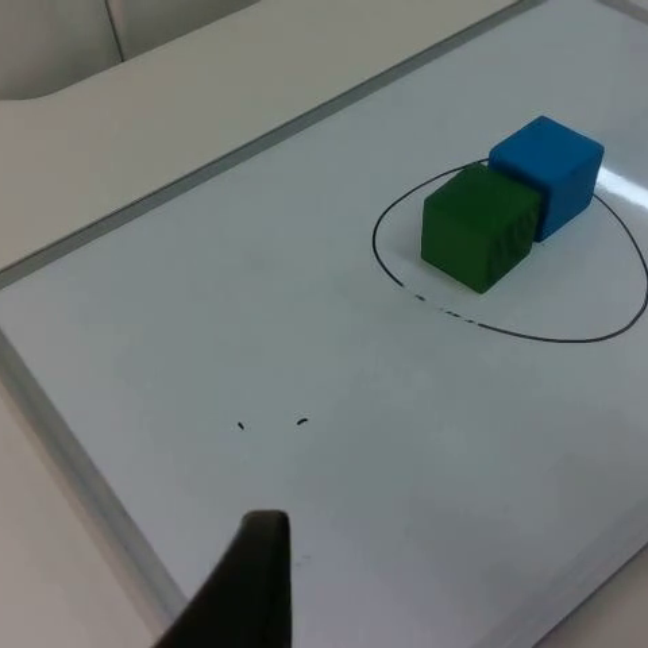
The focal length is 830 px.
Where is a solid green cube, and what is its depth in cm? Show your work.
Location: (481, 216)
Edge pixels: (453, 276), (501, 176)
Size in the image = √((501 - 453)² + (276 - 176)²) = 111 px
True size ≈ 6.6 cm
Distance from the camera = focal length × true size / size in the image = 830 × 6.6 / 111 = 49.4 cm
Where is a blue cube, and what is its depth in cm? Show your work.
Location: (552, 158)
Edge pixels: (525, 126), (580, 211)
Size in the image = √((580 - 525)² + (211 - 126)²) = 101 px
True size ≈ 6.5 cm
Distance from the camera = focal length × true size / size in the image = 830 × 6.5 / 101 = 53.4 cm
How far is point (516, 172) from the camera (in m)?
0.503
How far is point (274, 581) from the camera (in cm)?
9.5
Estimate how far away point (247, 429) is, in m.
0.458
